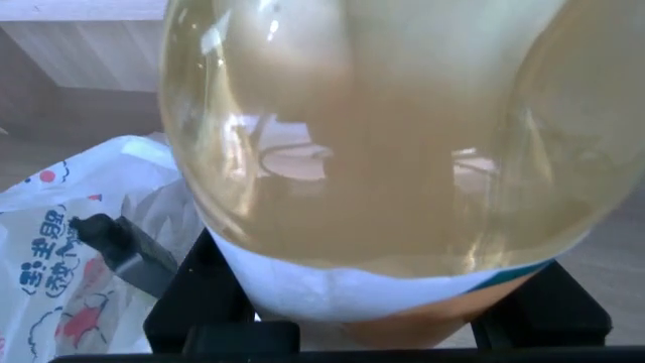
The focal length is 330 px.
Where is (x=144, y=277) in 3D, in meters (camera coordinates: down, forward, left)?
(0.107, 0.357, 0.193)

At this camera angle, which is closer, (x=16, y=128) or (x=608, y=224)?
(x=608, y=224)

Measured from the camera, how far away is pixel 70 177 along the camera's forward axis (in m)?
0.398

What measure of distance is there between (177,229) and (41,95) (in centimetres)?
52.3

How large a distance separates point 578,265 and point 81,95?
3.157ft

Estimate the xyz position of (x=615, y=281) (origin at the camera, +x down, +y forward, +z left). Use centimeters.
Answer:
(10.7, 34.1, -30.8)

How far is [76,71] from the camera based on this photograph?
68.0 centimetres

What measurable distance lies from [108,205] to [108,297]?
121 mm

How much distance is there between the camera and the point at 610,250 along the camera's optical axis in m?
0.361

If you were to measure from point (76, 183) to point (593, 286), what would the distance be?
60.1cm

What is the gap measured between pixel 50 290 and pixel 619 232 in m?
0.669

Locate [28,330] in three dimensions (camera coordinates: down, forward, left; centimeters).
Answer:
(16.6, 35.9, 32.3)

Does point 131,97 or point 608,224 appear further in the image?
point 131,97

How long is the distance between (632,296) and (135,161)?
58.7 cm

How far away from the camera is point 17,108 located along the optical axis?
0.658 meters

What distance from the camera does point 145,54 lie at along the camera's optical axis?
58.2 centimetres

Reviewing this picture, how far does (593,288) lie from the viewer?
34.0cm

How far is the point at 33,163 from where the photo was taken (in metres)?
0.623

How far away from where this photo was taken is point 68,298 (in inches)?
15.62

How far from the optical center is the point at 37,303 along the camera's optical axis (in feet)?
1.229

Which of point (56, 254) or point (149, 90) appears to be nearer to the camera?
point (56, 254)
